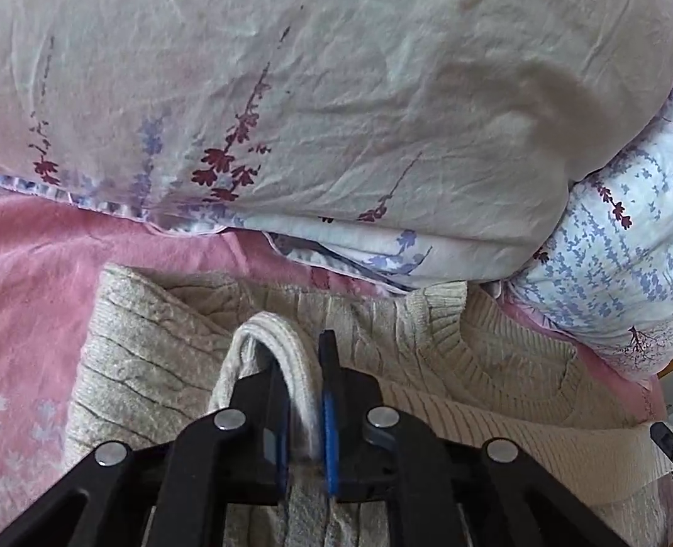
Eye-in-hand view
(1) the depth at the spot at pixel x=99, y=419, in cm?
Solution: 9.2
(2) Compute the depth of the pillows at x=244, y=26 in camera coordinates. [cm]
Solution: 7.7
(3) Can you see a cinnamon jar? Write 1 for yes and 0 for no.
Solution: 0
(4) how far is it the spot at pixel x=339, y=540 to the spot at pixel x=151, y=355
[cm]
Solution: 8.9
